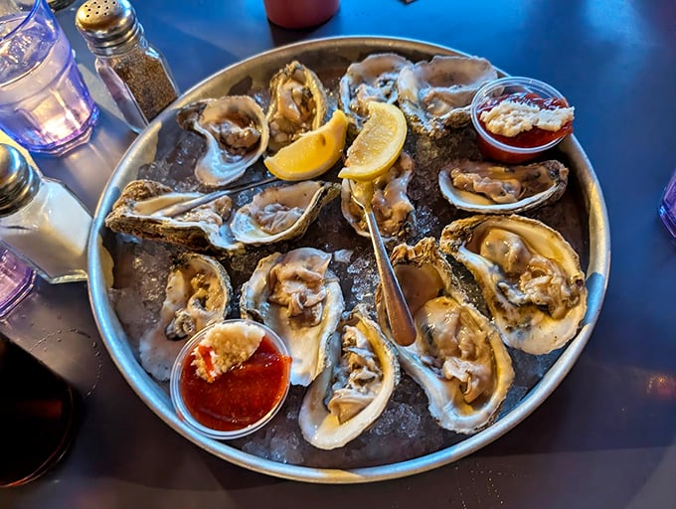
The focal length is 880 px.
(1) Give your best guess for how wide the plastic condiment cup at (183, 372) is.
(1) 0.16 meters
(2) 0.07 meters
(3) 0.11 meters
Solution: (2)
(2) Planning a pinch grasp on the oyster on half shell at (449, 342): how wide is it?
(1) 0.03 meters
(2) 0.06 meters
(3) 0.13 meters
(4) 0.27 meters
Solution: (2)
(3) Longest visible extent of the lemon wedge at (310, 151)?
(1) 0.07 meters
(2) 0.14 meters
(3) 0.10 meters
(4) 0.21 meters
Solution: (1)
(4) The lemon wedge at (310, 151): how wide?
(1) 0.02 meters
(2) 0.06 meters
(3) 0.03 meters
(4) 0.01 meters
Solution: (3)
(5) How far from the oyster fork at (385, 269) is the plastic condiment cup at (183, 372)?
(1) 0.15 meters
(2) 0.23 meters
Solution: (1)
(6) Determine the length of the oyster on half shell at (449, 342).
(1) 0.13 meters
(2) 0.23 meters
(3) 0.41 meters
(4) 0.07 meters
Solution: (1)
